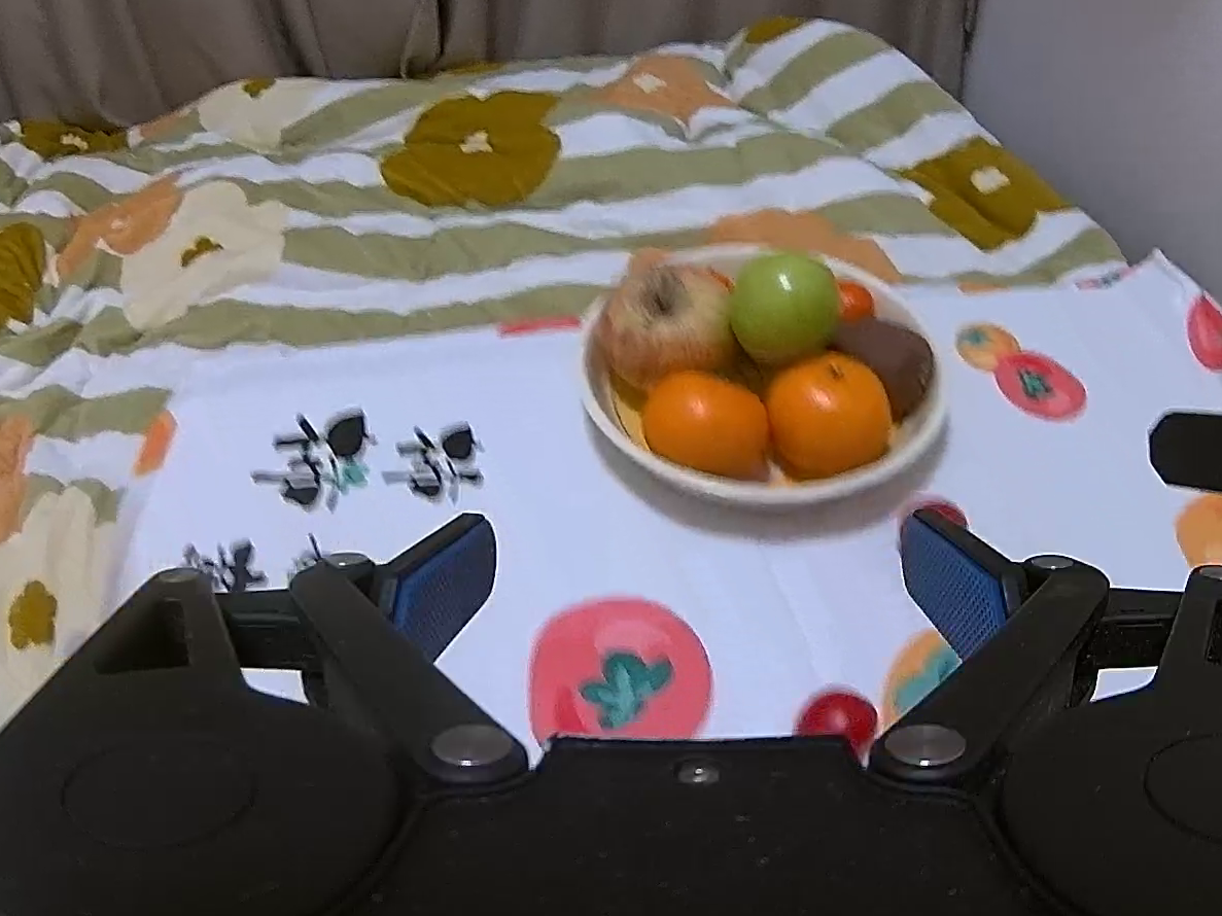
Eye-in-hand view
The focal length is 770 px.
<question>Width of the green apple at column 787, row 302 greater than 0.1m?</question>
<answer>No.</answer>
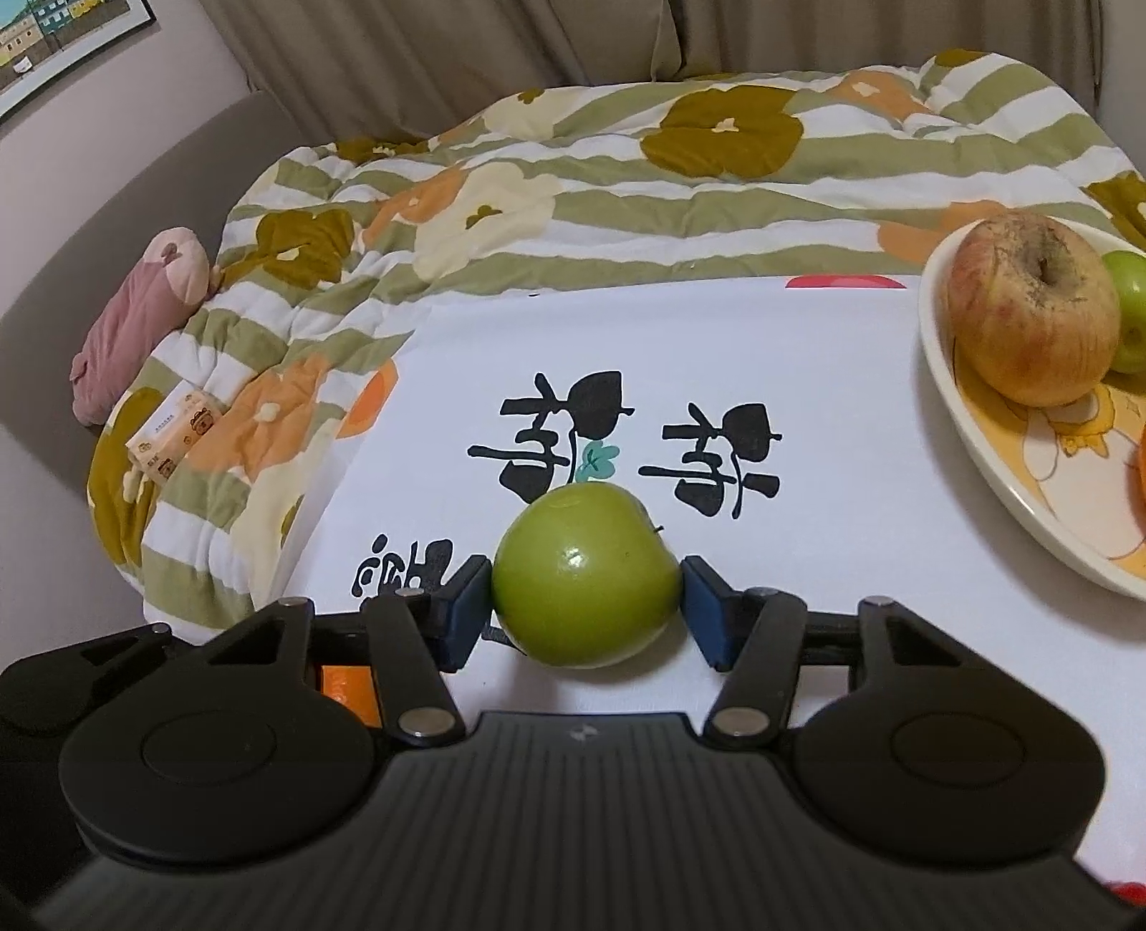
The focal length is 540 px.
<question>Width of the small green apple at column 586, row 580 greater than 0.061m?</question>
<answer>No.</answer>
